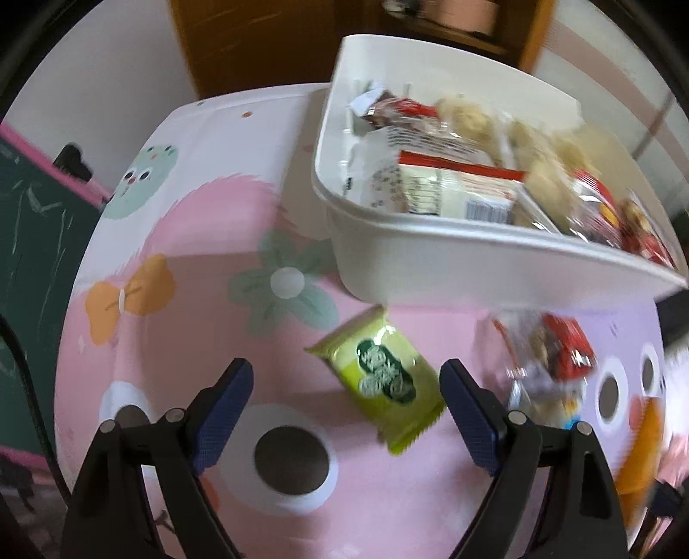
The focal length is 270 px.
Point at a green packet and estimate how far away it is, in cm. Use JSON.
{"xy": [377, 363], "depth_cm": 12.3}
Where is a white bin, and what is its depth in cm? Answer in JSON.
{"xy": [391, 257], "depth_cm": 9.0}
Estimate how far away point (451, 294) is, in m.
0.125
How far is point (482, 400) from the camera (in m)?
0.076
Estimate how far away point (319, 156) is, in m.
0.076
